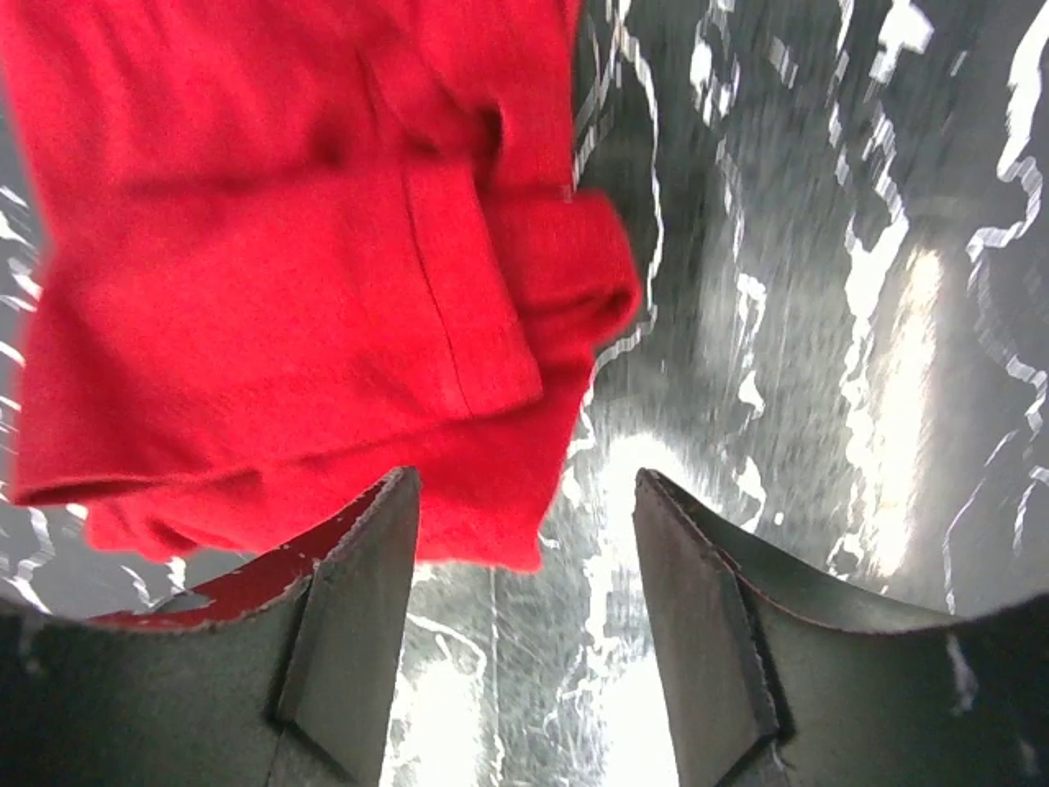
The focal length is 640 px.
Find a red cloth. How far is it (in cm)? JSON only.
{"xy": [330, 271], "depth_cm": 17.3}
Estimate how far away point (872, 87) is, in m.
0.188
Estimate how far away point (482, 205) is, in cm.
17.4
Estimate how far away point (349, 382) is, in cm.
18.2
